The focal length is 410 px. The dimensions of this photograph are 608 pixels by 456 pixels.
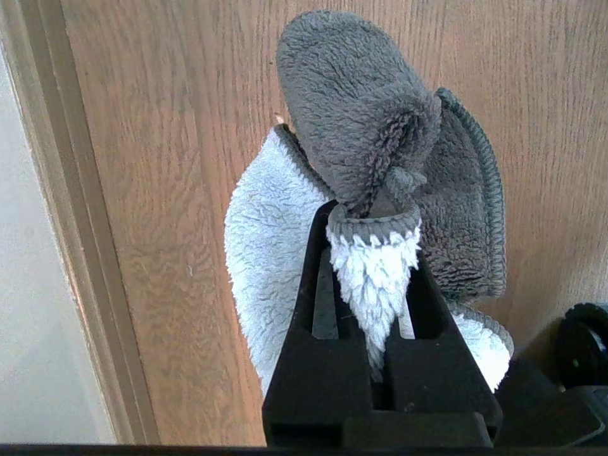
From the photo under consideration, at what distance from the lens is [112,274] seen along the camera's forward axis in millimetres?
503

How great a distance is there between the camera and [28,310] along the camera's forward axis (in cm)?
39.3

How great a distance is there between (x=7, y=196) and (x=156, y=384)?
1.143 feet

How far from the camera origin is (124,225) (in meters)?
0.50

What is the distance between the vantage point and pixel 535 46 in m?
0.41

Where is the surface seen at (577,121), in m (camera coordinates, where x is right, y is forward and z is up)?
(0.295, 0.432, 0.114)

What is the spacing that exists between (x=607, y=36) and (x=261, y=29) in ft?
1.13

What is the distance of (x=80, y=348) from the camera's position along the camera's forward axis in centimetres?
47.0

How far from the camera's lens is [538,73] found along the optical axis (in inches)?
16.37

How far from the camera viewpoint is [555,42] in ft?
1.32

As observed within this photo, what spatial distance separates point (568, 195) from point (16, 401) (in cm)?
60.6

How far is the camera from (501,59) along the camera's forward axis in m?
0.41

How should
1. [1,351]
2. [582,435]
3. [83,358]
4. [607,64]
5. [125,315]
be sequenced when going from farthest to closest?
[125,315] > [83,358] > [607,64] > [1,351] > [582,435]

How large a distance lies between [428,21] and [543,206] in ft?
0.81

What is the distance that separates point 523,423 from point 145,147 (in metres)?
0.47

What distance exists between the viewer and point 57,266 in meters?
0.43

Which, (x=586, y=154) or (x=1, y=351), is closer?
(x=1, y=351)

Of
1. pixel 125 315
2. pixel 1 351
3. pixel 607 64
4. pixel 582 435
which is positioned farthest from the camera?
pixel 125 315

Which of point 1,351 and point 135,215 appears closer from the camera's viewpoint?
point 1,351

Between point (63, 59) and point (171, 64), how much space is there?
10.0 centimetres

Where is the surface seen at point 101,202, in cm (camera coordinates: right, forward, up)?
(-22.8, 47.5, 2.8)

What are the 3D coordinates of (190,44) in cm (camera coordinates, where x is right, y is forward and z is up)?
(-11.2, 41.6, 18.2)
